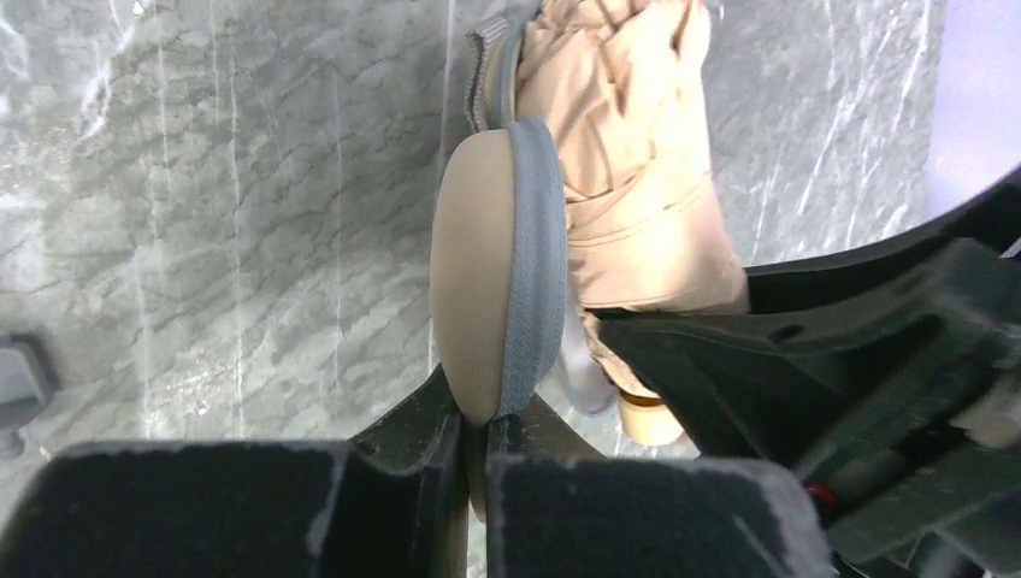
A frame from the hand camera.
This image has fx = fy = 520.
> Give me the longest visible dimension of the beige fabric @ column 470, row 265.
2.1 inches
